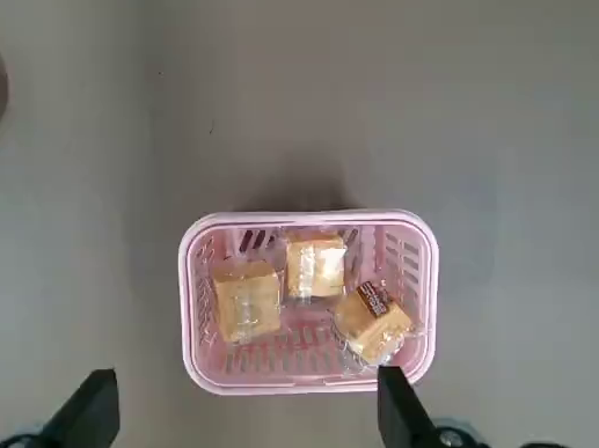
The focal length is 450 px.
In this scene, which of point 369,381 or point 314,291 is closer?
point 369,381

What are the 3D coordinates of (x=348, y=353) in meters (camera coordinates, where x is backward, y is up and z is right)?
(-0.545, -0.156, 0.058)

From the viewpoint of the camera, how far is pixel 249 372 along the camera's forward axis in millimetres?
518

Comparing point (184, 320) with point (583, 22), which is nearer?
point (184, 320)

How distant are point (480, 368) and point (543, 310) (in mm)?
122

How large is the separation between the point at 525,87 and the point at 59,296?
2.268 feet

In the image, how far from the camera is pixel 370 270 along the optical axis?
62.7cm

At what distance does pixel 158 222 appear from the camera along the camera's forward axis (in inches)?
23.59

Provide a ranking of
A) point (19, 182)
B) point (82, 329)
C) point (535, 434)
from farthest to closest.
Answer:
point (535, 434) > point (82, 329) > point (19, 182)

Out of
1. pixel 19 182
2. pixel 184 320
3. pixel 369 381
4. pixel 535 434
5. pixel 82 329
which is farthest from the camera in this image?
pixel 535 434

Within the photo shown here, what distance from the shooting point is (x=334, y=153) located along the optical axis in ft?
1.965

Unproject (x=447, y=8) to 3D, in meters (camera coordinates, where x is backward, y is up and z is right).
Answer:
(-0.577, 0.277, 0.190)

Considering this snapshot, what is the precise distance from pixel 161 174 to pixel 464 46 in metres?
0.430

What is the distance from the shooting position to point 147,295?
61.5 centimetres

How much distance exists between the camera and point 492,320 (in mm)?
653

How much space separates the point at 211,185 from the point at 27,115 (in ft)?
0.846

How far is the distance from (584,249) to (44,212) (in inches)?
29.35

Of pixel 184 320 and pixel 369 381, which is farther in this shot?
pixel 369 381

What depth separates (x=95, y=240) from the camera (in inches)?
23.52

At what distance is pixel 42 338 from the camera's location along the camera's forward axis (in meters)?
0.615

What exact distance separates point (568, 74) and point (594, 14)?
8.0 cm

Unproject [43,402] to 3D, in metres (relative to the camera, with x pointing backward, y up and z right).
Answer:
(-0.631, -0.258, -0.370)

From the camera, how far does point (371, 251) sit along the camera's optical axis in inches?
24.55
